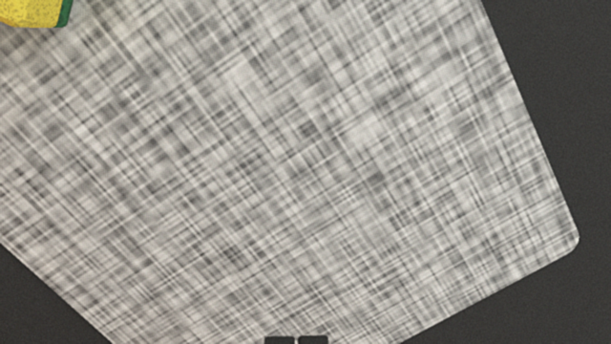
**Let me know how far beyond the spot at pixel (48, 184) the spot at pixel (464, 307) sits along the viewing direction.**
Around 36 millimetres

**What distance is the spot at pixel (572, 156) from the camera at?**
Around 168 millimetres

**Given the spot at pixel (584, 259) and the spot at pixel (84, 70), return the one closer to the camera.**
The spot at pixel (84, 70)

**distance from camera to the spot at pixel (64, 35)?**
Around 136 millimetres

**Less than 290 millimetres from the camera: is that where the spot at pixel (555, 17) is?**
Yes

